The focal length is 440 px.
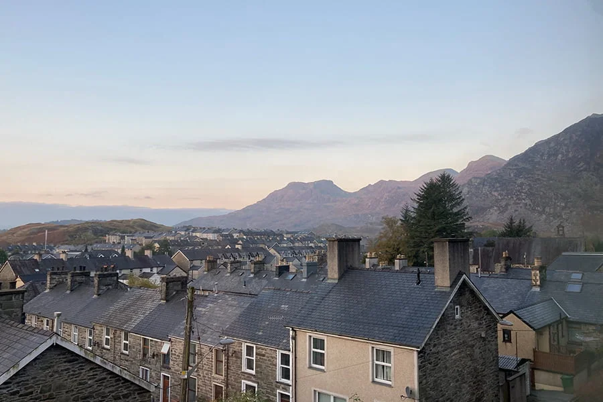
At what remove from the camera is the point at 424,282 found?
16906 millimetres

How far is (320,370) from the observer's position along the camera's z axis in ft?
56.1

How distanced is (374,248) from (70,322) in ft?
172

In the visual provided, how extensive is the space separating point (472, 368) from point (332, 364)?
546 centimetres

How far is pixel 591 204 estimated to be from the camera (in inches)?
150

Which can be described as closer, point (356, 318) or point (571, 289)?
point (356, 318)

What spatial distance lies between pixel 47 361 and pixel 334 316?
1001 cm

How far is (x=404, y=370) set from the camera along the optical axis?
14.7m

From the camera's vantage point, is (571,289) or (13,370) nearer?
(13,370)

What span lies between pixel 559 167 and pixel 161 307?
82.4ft

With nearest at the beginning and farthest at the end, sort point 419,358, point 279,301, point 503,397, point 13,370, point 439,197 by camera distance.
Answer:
1. point 13,370
2. point 419,358
3. point 503,397
4. point 279,301
5. point 439,197

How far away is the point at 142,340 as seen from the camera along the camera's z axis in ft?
80.9

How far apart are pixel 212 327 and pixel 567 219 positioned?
808 inches

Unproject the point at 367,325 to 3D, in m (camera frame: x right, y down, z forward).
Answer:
(2.41, 4.57, 16.16)

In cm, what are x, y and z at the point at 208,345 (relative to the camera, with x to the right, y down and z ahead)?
(-452, 699, 2138)

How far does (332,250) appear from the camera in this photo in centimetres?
1988

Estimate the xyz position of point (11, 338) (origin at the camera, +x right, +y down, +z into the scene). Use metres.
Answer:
(-7.89, 3.73, 12.03)

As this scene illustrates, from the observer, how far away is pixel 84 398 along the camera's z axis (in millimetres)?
11500

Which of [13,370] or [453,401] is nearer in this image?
[13,370]

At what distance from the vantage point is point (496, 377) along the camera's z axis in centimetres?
1855

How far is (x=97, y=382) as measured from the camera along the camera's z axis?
38.6 ft

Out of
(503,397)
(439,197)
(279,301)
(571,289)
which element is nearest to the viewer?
(503,397)

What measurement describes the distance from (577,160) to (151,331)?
79.1 feet
